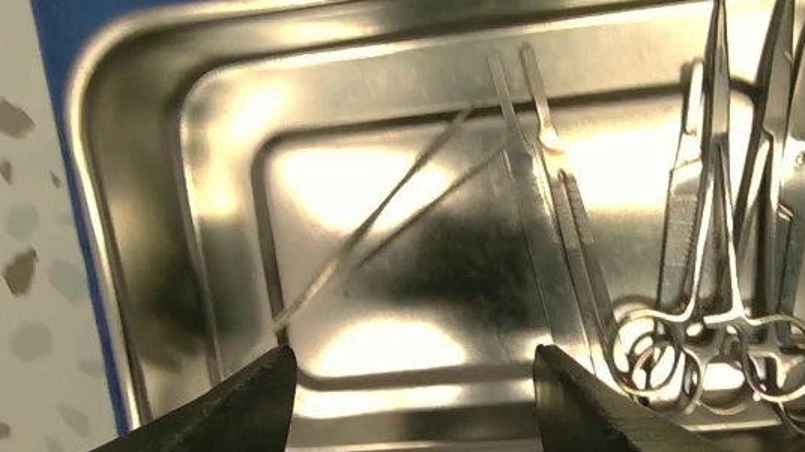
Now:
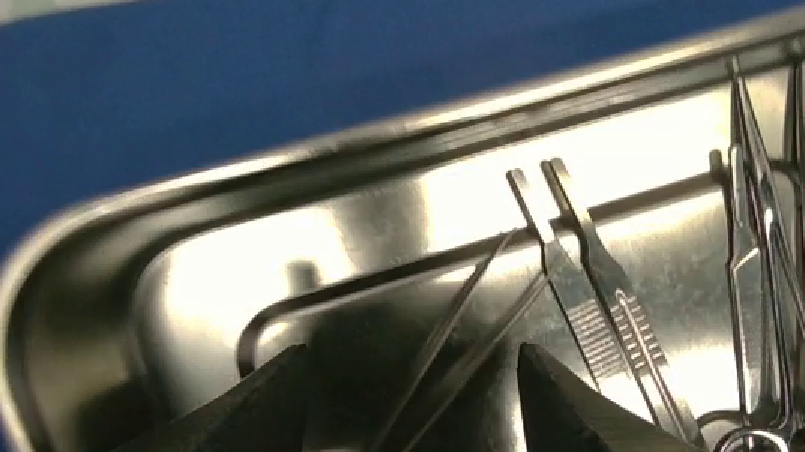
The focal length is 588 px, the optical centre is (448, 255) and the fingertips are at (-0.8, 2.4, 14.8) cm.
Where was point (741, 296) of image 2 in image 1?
[676, 201]
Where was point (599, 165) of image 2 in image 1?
[570, 58]
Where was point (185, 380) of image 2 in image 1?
[211, 181]
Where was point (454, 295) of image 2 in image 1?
[423, 152]
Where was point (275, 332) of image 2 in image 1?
[282, 156]
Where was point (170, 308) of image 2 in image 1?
[207, 122]
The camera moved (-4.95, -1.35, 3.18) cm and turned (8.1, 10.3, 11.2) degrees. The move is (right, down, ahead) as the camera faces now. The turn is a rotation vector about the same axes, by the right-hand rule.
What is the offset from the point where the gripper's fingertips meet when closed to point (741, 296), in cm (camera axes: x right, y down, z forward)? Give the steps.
Same point in image 1: (676, 201)
Lens distortion: small
Without the rotation = (676, 201) rotated by (-8.1, -10.3, -11.2) degrees = (555, 254)
Shift in x = 555 - 741 = -186 px
Pixels from centre = 555 - 448 = 107 px
Depth = (focal length · move right - pixels from centre · move ahead) / shift = (588 · (-4.95) - 107 · 3.18) / (-186) = (-2910.6 - 340.26) / (-186) = -3250.86 / (-186) = 17.5 cm
Right of the camera = (x - centre x) · depth / focal length = (741 - 448) · 17.5 / 588 = 8.7 cm
Down from the camera = (y - centre y) · depth / focal length = (296 - 255) · 17.5 / 588 = 1.2 cm
From the fingertips = (right, down, depth) - fingertips = (8.7, 1.2, 17.5) - (-0.8, 2.4, 14.8) = (9.5, -1.2, 2.7) cm
Between the fingers? no
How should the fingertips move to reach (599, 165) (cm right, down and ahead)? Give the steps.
Same point in image 1: (570, 58)
Lens distortion: small
Without the rotation = (570, 58) rotated by (-8.1, -10.3, -11.2) degrees = (430, 140)
Shift in x = 430 - 599 = -169 px
Pixels from centre = 430 - 448 = -18 px
Depth = (focal length · move right - pixels from centre · move ahead) / shift = (588 · (-4.95) - (-18) · 3.18) / (-169) = (-2910.6 - (-57.24)) / (-169) = -2853.36 / (-169) = 16.9 cm
Right of the camera = (x - centre x) · depth / focal length = (599 - 448) · 16.9 / 588 = 4.3 cm
Down from the camera = (y - centre y) · depth / focal length = (165 - 255) · 16.9 / 588 = -2.6 cm
From the fingertips = (right, down, depth) - fingertips = (4.3, -2.6, 16.9) - (-0.8, 2.4, 14.8) = (5.1, -5.0, 2.1) cm
Between the fingers? no
